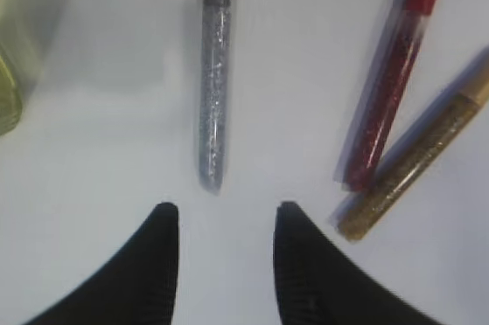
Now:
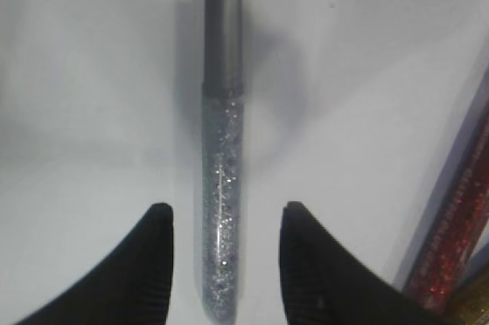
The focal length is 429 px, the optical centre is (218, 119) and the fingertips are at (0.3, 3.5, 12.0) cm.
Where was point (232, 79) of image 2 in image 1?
out of view
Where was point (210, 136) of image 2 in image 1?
[207, 33]
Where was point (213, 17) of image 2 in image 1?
out of view
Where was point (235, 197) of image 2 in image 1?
[223, 81]
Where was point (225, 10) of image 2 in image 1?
out of view
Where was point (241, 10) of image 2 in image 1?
out of view
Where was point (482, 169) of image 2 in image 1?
[393, 64]
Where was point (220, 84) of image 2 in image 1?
out of view
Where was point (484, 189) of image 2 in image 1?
[395, 79]
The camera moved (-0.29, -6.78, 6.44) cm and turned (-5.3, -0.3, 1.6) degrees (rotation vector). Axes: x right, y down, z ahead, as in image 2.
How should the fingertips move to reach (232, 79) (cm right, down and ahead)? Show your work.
Same point in image 1: out of view, so can't triangulate
Depth by eye ≈ 13.7 cm
Right of the camera = (x − centre x) × depth ÷ focal length = (232 − 218) × 13.7 ÷ 429 = 0.4 cm
Down from the camera = (y − centre y) × depth ÷ focal length = (79 − 119) × 13.7 ÷ 429 = -1.3 cm
Offset = (right, down, depth) − fingertips = (0.4, -1.3, 13.7) − (0.3, 3.5, 12.0) = (0.1, -4.8, 1.7) cm
Between the fingers? no
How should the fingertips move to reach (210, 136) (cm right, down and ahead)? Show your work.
Same point in image 1: (207, 33)
Lens distortion: small
With the camera's turn undone = (207, 33) rotated by (5.3, 0.3, -1.6) degrees = (206, -9)
Parallax in y = -9 − 136 = -145 px
Pixels from centre = -9 − 119 = -128 px
Depth = (focal length × move down − pixels from centre × move ahead) ÷ parallax = (429 × (-6.78) − (-128) × 6.44) ÷ (-145) = (-2908.62 − (-824.32)) ÷ (-145) = -2084.3 ÷ (-145) = 14.4 cm
Right of the camera = (x − centre x) × depth ÷ focal length = (210 − 218) × 14.4 ÷ 429 = -0.3 cm
Down from the camera = (y − centre y) × depth ÷ focal length = (136 − 119) × 14.4 ÷ 429 = 0.6 cm
Offset = (right, down, depth) − fingertips = (-0.3, 0.6, 14.4) − (0.3, 3.5, 12.0) = (-0.6, -2.9, 2.4) cm
Between the fingers? no
